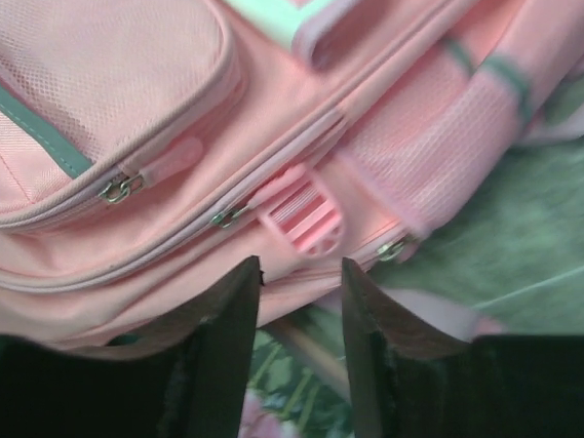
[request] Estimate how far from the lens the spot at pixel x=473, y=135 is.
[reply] About 18.4 cm.
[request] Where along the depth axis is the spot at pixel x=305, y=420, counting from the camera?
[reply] About 22.0 cm.
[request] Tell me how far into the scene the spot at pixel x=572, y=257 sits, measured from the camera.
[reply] About 22.0 cm.
